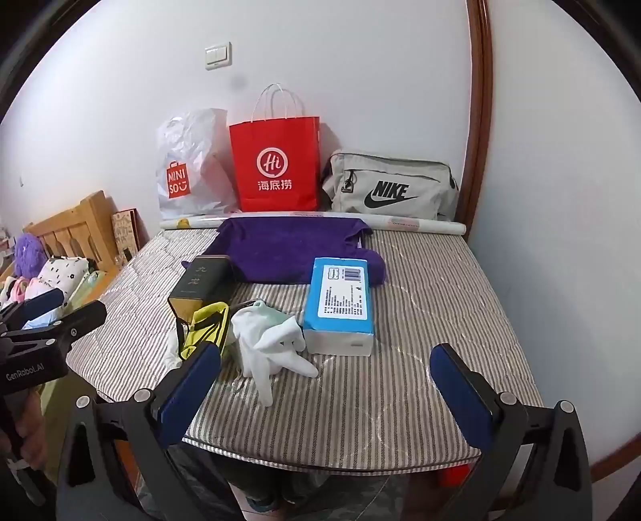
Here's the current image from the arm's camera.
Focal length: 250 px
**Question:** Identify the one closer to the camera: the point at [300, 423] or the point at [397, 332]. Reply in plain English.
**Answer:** Weighing the point at [300, 423] against the point at [397, 332] for camera distance, the nearer is the point at [300, 423].

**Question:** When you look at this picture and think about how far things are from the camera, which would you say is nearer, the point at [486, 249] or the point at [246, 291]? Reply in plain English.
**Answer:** Comparing the point at [486, 249] and the point at [246, 291], the smaller distance from the camera belongs to the point at [246, 291].

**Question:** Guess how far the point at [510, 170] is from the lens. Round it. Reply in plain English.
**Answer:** Measured from the camera, the point at [510, 170] is 49 cm away.

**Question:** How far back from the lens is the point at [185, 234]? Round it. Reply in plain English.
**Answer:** The point at [185, 234] lies at roughly 62 cm from the camera.

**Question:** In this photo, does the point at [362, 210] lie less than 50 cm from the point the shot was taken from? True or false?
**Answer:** False.

